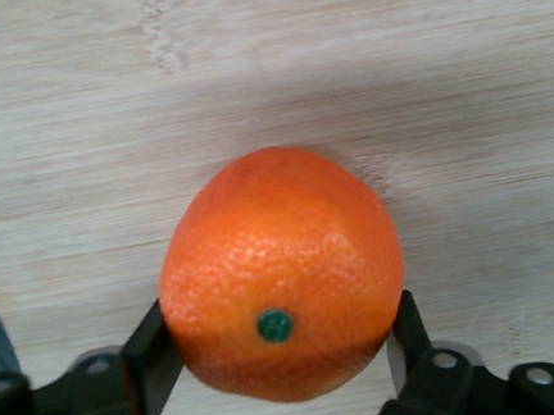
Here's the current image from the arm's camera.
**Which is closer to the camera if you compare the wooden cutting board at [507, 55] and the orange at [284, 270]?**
The closer one is the orange.

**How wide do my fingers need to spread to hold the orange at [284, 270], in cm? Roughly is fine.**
It's about 6 centimeters across.

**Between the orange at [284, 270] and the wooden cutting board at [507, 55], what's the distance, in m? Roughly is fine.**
It's about 0.10 meters.

